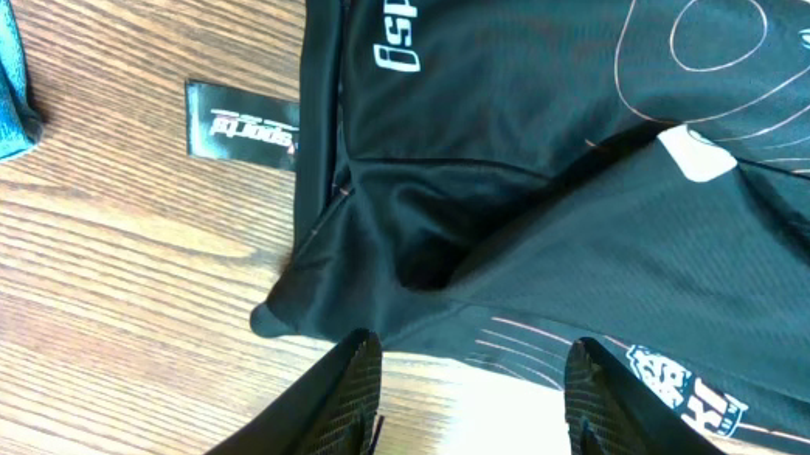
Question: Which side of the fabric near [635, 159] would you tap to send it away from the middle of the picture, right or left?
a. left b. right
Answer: a

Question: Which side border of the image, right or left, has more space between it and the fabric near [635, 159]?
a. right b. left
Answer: b

